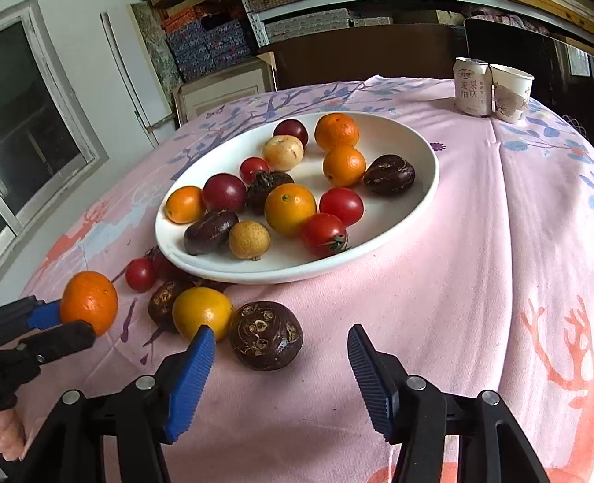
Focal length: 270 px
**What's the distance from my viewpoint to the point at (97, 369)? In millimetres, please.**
159 mm

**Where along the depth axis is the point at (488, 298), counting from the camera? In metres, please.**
0.132 m

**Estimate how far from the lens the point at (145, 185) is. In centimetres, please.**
39.4 cm

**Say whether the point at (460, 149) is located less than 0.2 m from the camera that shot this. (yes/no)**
no

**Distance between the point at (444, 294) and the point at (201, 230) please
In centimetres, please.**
17.3 cm

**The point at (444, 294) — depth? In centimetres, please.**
14.5 cm

